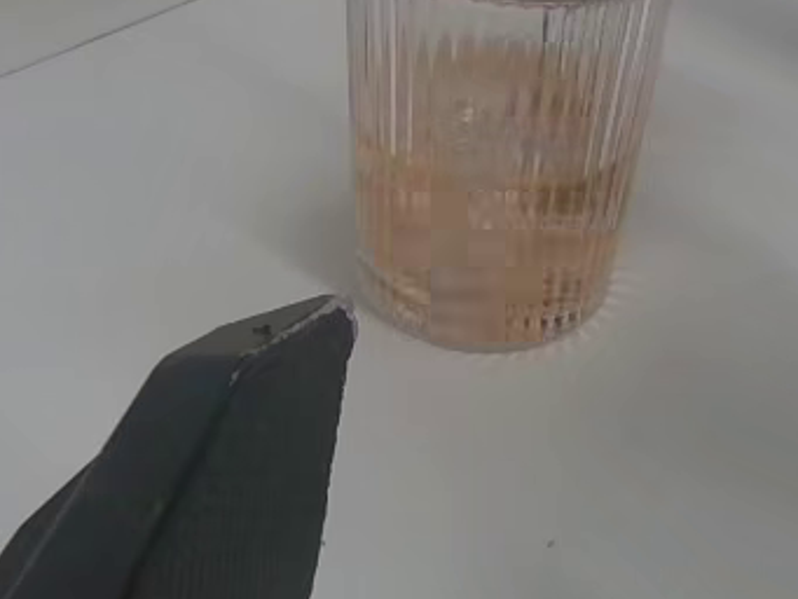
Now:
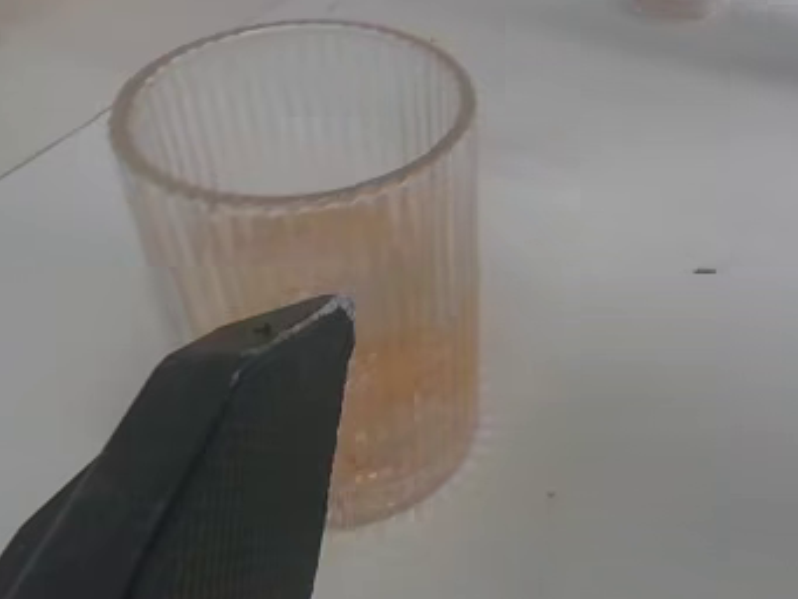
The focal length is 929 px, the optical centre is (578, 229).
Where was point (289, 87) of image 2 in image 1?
out of view
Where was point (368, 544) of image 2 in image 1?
[484, 371]
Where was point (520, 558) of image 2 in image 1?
[629, 409]
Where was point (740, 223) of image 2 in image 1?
out of view
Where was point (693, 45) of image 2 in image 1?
out of view
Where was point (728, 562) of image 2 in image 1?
out of view
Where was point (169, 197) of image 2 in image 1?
out of view
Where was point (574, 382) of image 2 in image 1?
[705, 272]
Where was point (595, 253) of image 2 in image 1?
[744, 164]
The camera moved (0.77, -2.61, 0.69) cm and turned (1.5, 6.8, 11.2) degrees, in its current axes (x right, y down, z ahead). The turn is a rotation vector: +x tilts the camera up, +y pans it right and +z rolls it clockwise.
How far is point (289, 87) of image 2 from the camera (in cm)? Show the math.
In image 1: out of view, so can't triangulate
Estimated depth: about 20.6 cm
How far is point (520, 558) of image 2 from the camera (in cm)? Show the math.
In image 1: (629, 409)
Lens distortion: small
Corrected for the turn = (629, 409) rotated by (-1.5, -6.8, -11.2) degrees = (556, 431)
Shift in y = 431 - 558 = -127 px
Pixels from centre = 431 - 229 = 202 px
Depth = (focal length * move down - pixels from centre * move ahead) / shift = (929 * (-2.61) - 202 * 0.69) / (-127) = (-2424.69 - 139.38) / (-127) = -2564.07 / (-127) = 20.2 cm
